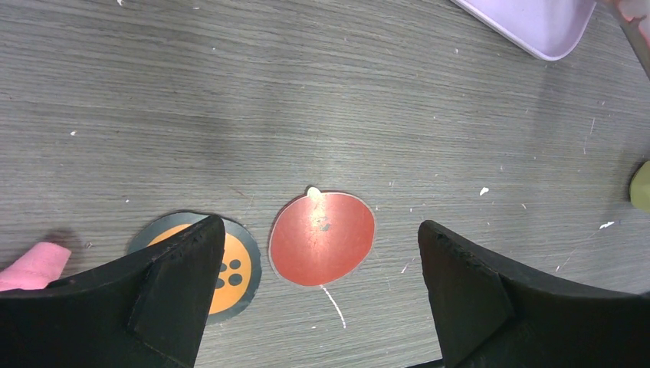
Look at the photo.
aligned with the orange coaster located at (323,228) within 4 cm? no
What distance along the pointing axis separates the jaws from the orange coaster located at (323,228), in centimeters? 5.6
